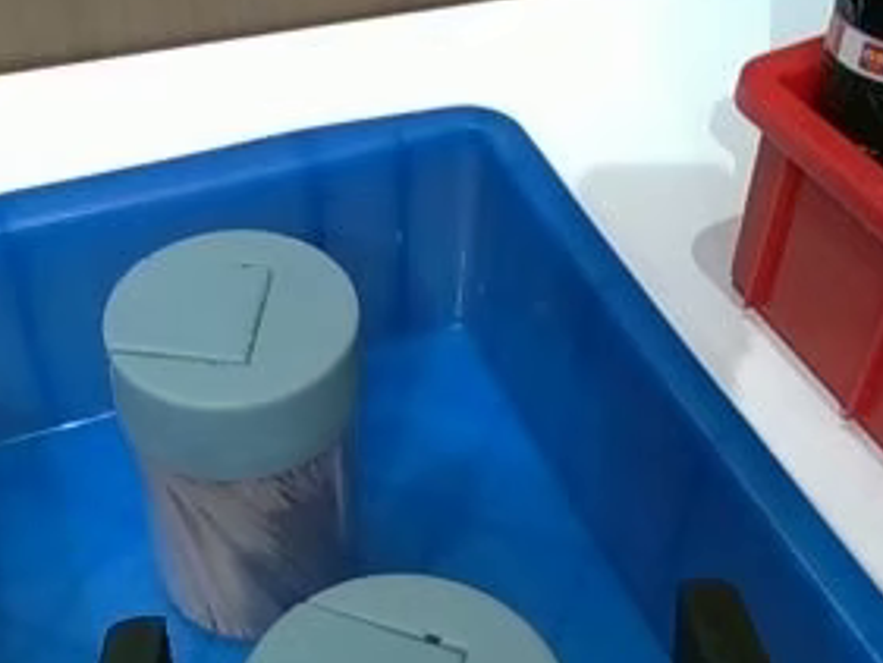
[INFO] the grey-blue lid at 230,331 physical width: 0.05m
